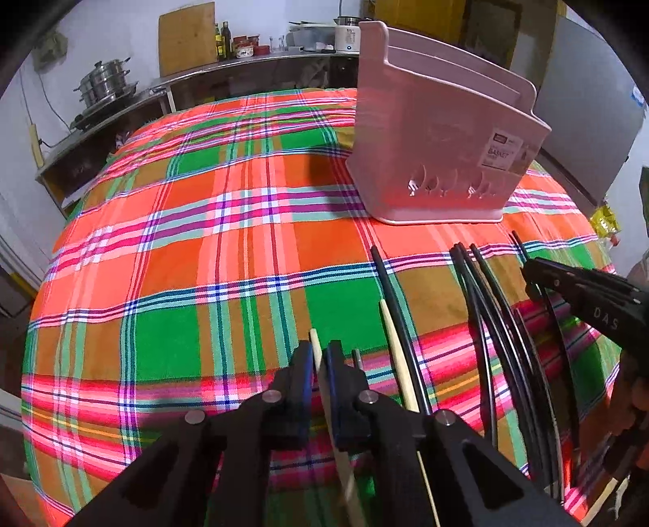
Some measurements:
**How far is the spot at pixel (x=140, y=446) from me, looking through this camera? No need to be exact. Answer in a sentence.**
Relative to the camera, the spot at pixel (x=140, y=446) sits at a depth of 3 inches.

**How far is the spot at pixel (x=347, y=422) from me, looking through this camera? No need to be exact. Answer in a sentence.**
Relative to the camera, the spot at pixel (x=347, y=422) sits at a depth of 3 inches.

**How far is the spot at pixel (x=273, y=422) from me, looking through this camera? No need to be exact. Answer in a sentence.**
Relative to the camera, the spot at pixel (x=273, y=422) sits at a depth of 3 inches.

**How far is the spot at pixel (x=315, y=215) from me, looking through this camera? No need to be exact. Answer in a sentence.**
Relative to the camera, the spot at pixel (x=315, y=215) sits at a depth of 7 inches.

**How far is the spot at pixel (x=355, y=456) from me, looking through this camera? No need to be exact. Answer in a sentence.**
Relative to the camera, the spot at pixel (x=355, y=456) sits at a depth of 4 inches.

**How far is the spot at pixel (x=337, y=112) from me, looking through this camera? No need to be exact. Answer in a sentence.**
Relative to the camera, the spot at pixel (x=337, y=112) sits at a depth of 10 inches.

